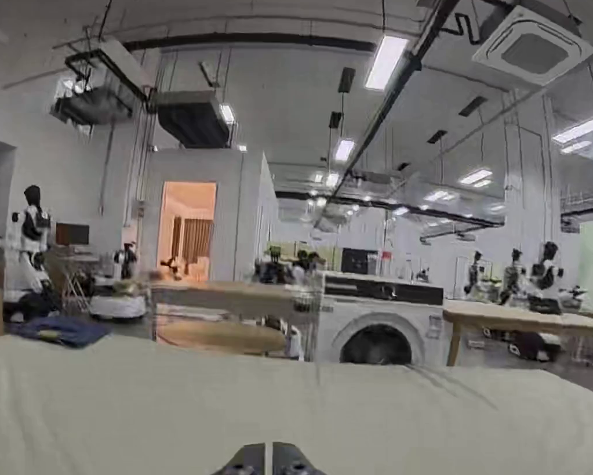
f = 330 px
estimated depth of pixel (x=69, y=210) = 4849 mm
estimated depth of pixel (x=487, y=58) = 2938 mm
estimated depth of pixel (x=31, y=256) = 2825 mm
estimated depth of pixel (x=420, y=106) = 7904 mm
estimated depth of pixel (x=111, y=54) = 3401 mm
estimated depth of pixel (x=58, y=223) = 4471 mm
